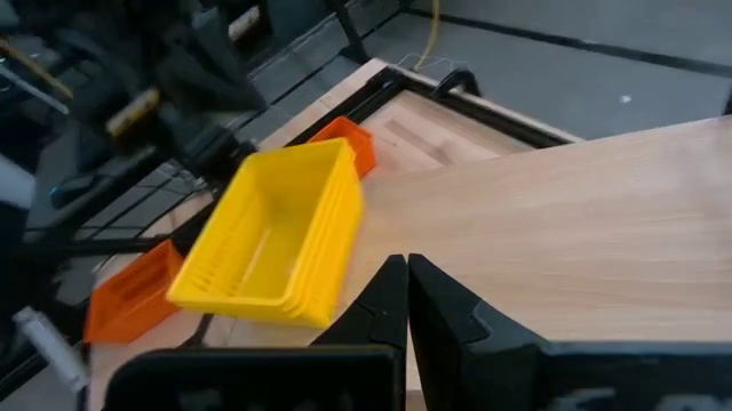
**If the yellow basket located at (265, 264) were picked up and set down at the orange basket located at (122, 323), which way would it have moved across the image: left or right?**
Left

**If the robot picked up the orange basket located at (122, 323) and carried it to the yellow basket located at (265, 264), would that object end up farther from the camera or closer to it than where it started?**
Closer

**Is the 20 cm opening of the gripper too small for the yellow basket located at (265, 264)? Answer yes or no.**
No

